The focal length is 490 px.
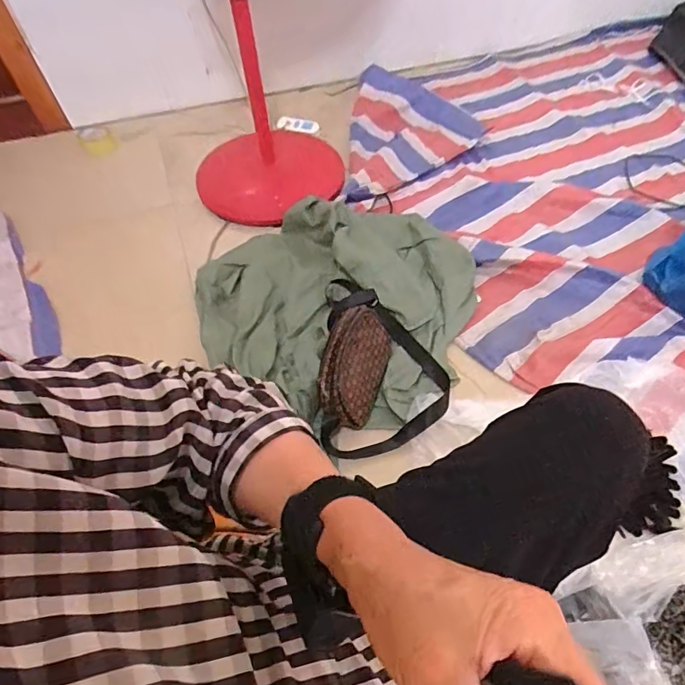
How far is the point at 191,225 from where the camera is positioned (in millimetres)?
1426

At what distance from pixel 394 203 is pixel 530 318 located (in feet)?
1.85

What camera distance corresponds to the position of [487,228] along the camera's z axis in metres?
1.36

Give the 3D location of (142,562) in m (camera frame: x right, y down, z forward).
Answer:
(-0.088, 0.099, 0.215)

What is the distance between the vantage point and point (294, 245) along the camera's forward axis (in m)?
1.27

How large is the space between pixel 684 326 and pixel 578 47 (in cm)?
151.7

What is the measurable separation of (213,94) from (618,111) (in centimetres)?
142.9

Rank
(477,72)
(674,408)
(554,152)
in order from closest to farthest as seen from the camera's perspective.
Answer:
1. (674,408)
2. (554,152)
3. (477,72)

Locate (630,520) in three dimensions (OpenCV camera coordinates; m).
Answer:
(0.514, 0.317, 0.783)

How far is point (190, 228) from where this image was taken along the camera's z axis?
143.0 centimetres

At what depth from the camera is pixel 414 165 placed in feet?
5.13

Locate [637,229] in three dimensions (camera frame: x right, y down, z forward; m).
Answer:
(0.779, -0.292, 1.255)

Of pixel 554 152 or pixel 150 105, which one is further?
pixel 150 105

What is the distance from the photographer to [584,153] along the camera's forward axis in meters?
1.52

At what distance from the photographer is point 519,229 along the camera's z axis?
1.28 meters

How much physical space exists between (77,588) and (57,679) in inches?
1.34

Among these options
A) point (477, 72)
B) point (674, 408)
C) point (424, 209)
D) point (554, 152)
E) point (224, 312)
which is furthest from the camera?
point (477, 72)

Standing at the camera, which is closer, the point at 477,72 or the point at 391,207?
the point at 391,207

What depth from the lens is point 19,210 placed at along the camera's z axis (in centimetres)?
147.6

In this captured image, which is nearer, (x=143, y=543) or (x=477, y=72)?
(x=143, y=543)

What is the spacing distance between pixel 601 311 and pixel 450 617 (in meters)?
1.08

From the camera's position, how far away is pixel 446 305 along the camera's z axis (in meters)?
1.13

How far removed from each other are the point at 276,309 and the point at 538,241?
694 mm
